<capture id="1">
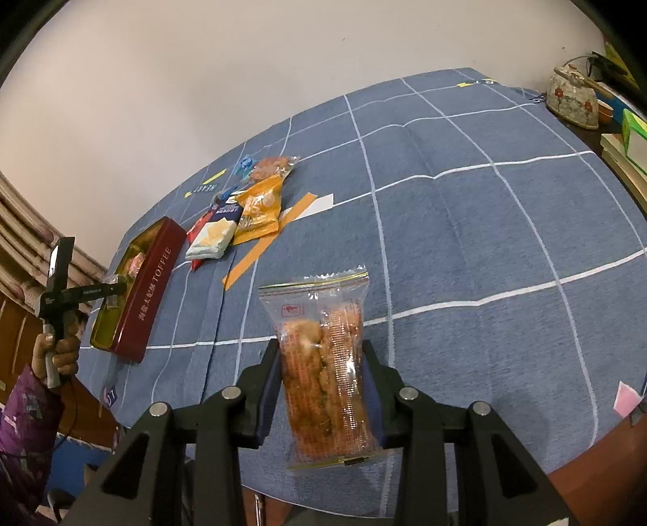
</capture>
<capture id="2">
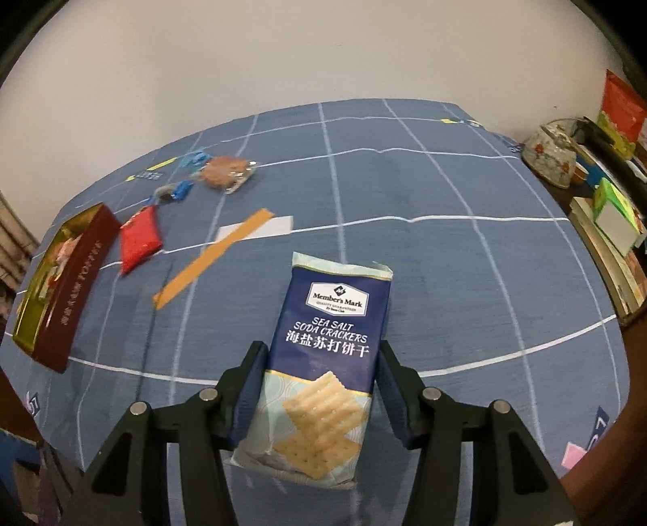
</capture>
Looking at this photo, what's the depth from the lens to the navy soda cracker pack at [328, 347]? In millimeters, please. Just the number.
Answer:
110
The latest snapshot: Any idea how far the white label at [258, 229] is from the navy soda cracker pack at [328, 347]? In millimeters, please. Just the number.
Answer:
144
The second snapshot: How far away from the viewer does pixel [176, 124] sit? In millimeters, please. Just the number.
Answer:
403
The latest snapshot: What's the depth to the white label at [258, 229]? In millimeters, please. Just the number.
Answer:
216
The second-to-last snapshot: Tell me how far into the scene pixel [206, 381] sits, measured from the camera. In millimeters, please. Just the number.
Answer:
193
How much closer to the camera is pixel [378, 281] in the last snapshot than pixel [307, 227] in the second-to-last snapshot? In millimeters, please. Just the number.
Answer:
110
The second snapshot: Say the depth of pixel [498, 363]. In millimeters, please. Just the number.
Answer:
124
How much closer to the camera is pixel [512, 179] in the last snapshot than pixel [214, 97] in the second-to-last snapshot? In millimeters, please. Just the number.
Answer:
189
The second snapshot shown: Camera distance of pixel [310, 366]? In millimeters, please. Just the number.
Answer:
106
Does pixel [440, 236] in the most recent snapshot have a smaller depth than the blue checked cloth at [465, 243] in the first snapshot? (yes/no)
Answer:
No
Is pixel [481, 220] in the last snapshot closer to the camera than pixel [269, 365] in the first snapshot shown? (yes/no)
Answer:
No
